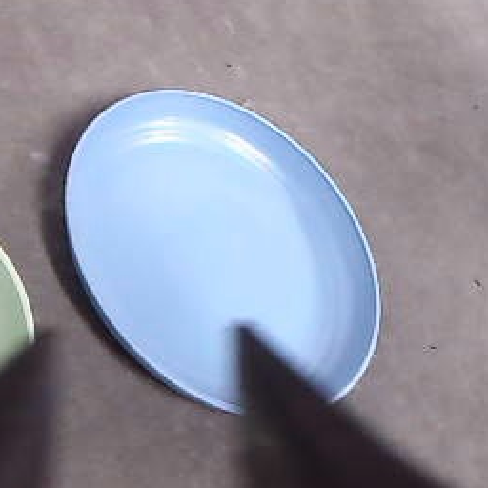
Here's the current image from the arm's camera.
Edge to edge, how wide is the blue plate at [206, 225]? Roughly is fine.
0.20 metres

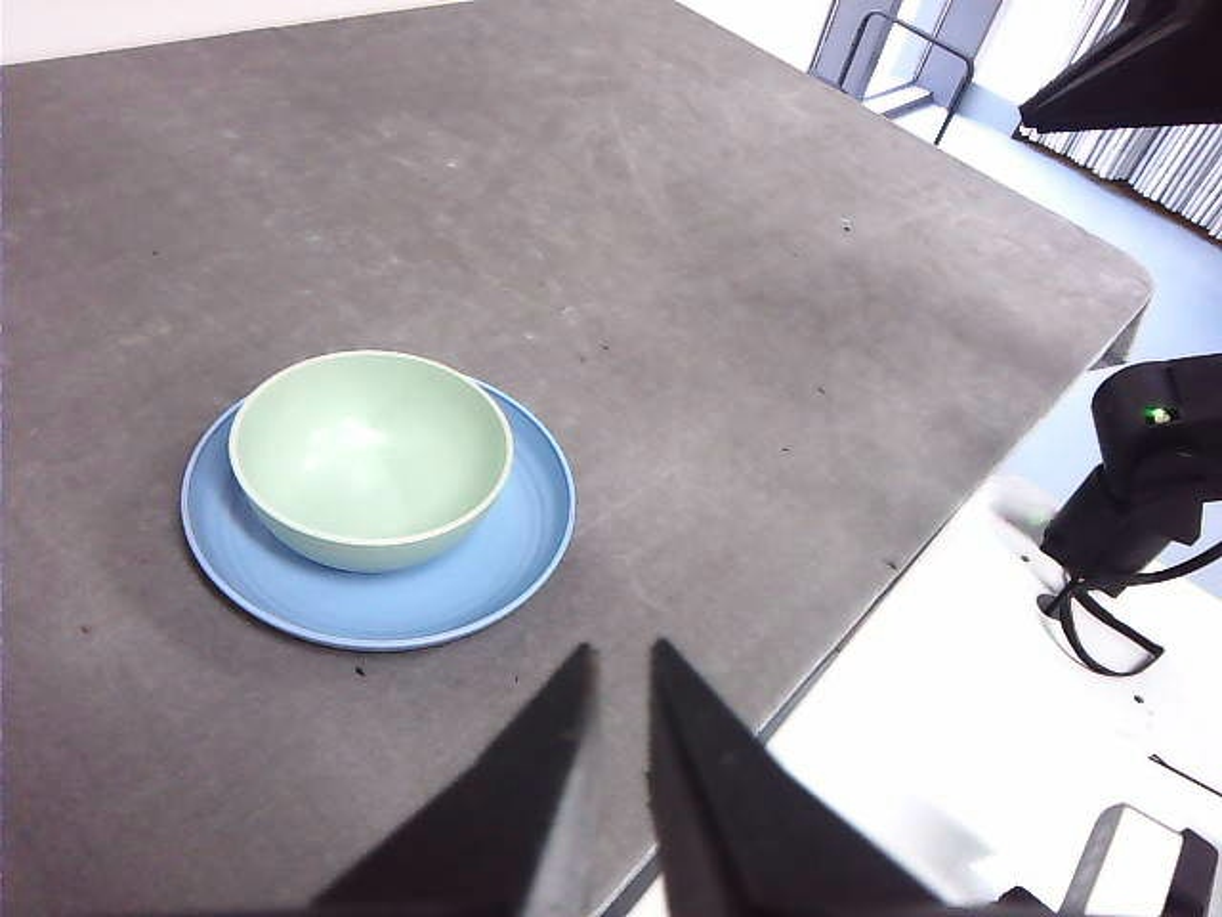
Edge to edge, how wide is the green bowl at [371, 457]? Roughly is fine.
0.14 metres

